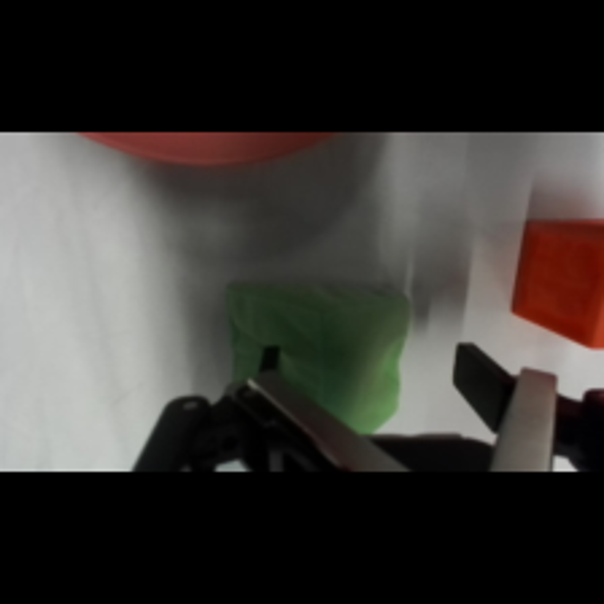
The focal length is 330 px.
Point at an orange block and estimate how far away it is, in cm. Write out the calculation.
Location: (562, 273)
Endpoints: (558, 222), (558, 333)
Size in pixels = 333 - 222 = 111 px
Physical size ~ 5.8 cm
Depth = focal length * physical size / size in pixels = 330 * 5.8 / 111 = 17.2 cm
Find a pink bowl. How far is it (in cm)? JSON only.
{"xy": [173, 146], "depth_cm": 10.6}
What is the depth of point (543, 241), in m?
0.173
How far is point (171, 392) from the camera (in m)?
0.189
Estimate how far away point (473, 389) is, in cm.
13.1
